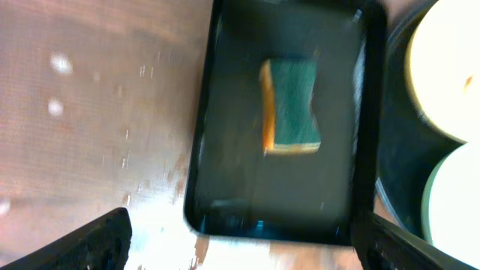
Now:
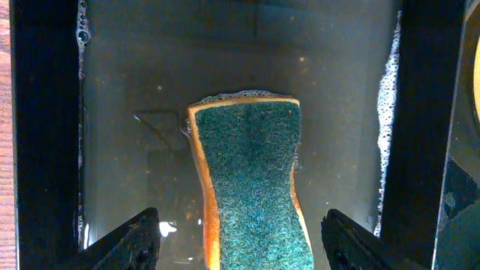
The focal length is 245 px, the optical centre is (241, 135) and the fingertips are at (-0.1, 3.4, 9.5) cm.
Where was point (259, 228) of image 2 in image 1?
[295, 119]
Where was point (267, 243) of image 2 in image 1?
[298, 127]
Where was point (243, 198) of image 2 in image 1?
[288, 104]
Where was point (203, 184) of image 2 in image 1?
[266, 101]
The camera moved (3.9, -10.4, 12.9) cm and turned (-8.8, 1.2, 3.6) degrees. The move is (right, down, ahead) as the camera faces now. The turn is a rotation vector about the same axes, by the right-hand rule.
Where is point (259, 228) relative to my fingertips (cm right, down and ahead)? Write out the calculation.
Same point in image 1: (295, 119)
Lens distortion: small
Without the rotation = (295, 119) rotated by (8.8, -1.2, -3.6) degrees = (288, 77)
Disparity in y = 77 - 228 = -151 px
Pixels from centre = 77 - 135 = -58 px
Depth = (focal length * move down - pixels from centre * move ahead) / disparity = (245 * (-10.4) - (-58) * 12.9) / (-151) = (-2548 - (-748.2)) / (-151) = -1799.8 / (-151) = 11.9 cm
Right of the camera = (x - centre x) * depth / focal length = (259 - 241) * 11.9 / 245 = 0.9 cm
Down from the camera = (y - centre y) * depth / focal length = (228 - 135) * 11.9 / 245 = 4.5 cm
From the fingertips = (right, down, depth) - fingertips = (0.9, 4.5, 11.9) - (-0.1, 3.4, 9.5) = (1.0, 1.1, 2.4) cm
Would the fingertips close on that exact spot? no
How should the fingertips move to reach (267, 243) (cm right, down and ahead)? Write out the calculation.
Same point in image 1: (298, 127)
Lens distortion: small
Without the rotation = (298, 127) rotated by (8.8, -1.2, -3.6) degrees = (292, 86)
Disparity in y = 86 - 243 = -157 px
Pixels from centre = 86 - 135 = -49 px
Depth = (focal length * move down - pixels from centre * move ahead) / disparity = (245 * (-10.4) - (-49) * 12.9) / (-157) = (-2548 - (-632.1)) / (-157) = -1915.9 / (-157) = 12.2 cm
Right of the camera = (x - centre x) * depth / focal length = (267 - 241) * 12.2 / 245 = 1.3 cm
Down from the camera = (y - centre y) * depth / focal length = (243 - 135) * 12.2 / 245 = 5.4 cm
From the fingertips = (right, down, depth) - fingertips = (1.3, 5.4, 12.2) - (-0.1, 3.4, 9.5) = (1.4, 2.0, 2.7) cm
Would the fingertips close on that exact spot? no
